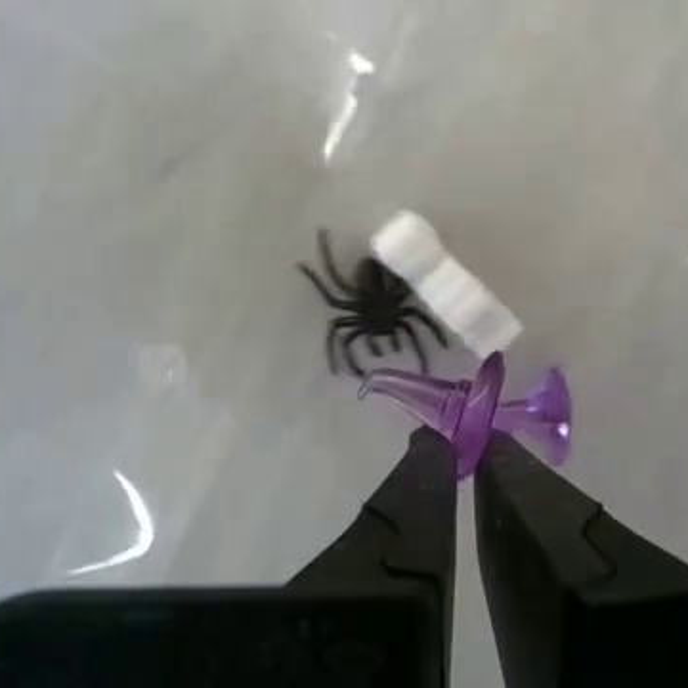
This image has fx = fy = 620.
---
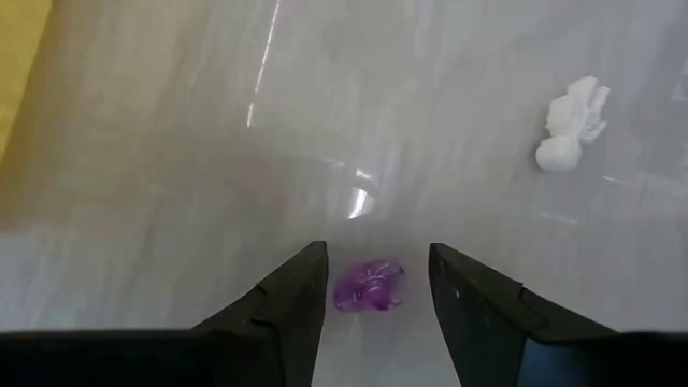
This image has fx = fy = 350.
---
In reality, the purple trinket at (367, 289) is 20 millimeters wide.
